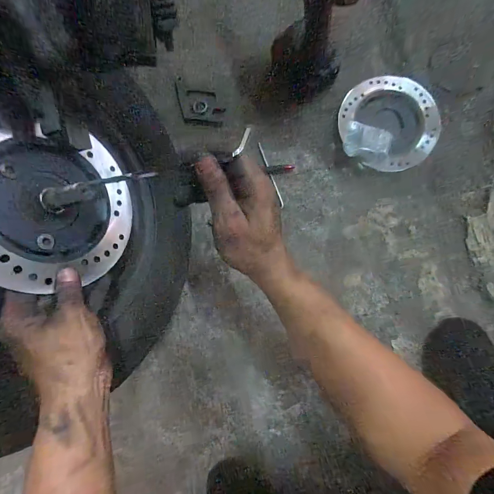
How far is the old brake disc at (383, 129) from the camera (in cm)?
52.0
